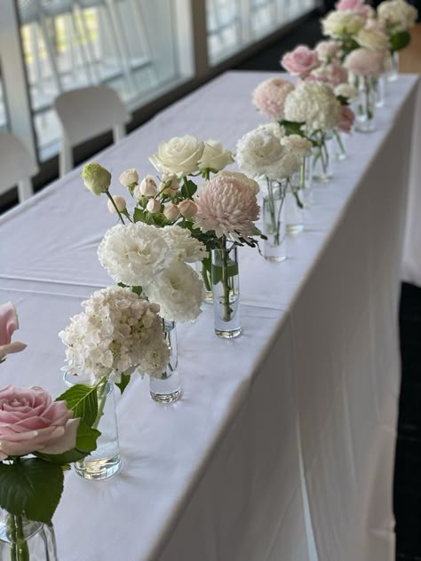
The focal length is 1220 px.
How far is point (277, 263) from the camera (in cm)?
240.3
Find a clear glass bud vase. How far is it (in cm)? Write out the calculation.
Pixel: (107, 437)
Opposite edges: (99, 382), (103, 478)
Apparent size = √((103 - 99)² + (478 - 382)²) = 96 px
Real size ≈ 13.8 cm
Depth = focal length × real size / apparent size = 1220 × 13.8 / 96 = 175.4 cm
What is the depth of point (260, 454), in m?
2.023
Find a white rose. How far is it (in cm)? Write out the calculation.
Pixel: (178, 155)
Opposite edges: (152, 163), (203, 147)
Apparent size = √((203 - 152)² + (163 - 147)²) = 53 px
Real size ≈ 8.8 cm
Depth = focal length × real size / apparent size = 1220 × 8.8 / 53 = 202.6 cm
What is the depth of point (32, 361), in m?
2.069
